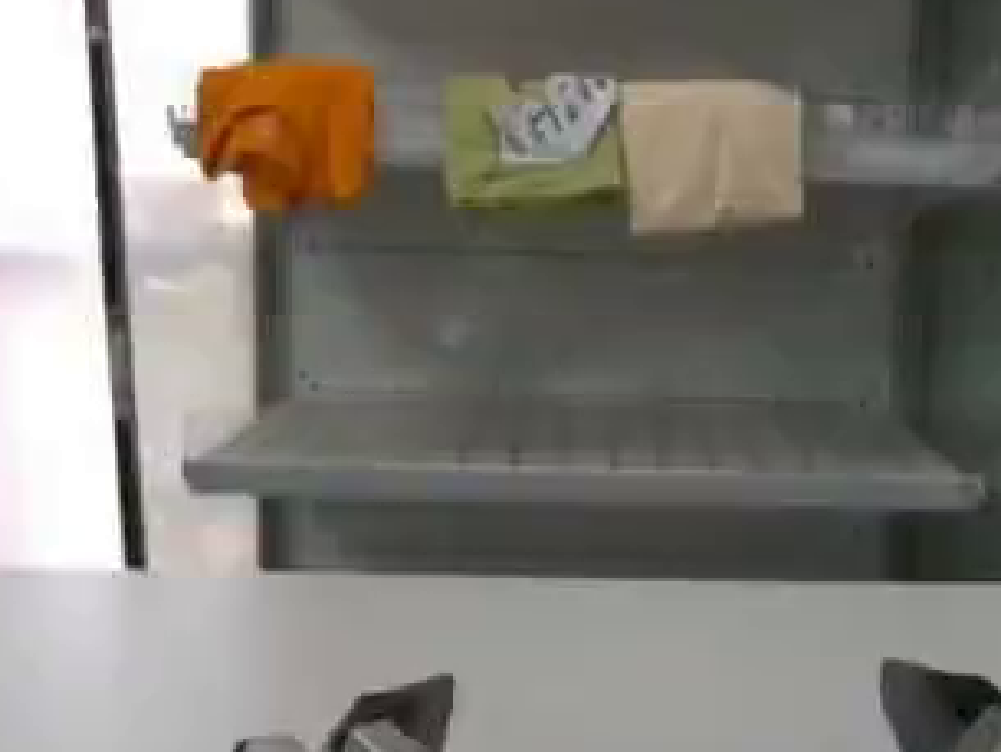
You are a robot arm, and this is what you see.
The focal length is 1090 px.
Quick check: width of the fabric at [283, 110]? Use a full sentence.
The physical width of the fabric at [283, 110] comes out to 18.3 centimeters.

what depth is the fabric at [283, 110] at
Use a full sentence.
The range from the camera to the fabric at [283, 110] is 113.0 centimeters.

